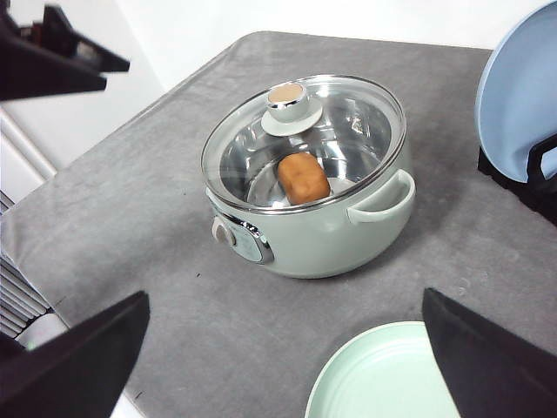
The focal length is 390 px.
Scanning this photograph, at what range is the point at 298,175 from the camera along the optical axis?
1.545 ft

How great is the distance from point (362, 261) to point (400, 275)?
4.9 cm

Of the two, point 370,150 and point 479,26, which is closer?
point 370,150

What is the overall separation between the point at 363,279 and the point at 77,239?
0.475 metres

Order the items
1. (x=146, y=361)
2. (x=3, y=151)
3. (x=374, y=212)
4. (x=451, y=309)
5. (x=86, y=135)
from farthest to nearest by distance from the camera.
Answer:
(x=86, y=135)
(x=3, y=151)
(x=146, y=361)
(x=374, y=212)
(x=451, y=309)

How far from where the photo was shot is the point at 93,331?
86 millimetres

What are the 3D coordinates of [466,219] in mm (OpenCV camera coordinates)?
(221, 14, 483)

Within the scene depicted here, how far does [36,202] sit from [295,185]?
570 millimetres

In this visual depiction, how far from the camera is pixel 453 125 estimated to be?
0.603m

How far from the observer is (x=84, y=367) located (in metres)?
0.082

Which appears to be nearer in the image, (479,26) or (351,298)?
(351,298)

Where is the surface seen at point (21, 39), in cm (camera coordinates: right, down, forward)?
(-17.6, -11.2, 26.1)

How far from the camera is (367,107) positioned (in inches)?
19.19

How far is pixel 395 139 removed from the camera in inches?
16.40

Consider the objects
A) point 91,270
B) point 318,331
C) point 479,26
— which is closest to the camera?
point 318,331

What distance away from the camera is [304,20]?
94.4cm

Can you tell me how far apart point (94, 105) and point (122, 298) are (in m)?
1.137

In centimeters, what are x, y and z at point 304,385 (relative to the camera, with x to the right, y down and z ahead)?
(1.8, 17.9, 39.9)

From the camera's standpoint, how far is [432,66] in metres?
0.724

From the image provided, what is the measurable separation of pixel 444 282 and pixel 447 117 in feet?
0.988

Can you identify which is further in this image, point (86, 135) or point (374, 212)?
point (86, 135)

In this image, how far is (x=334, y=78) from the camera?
50.9cm

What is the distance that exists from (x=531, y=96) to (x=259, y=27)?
77.7 cm
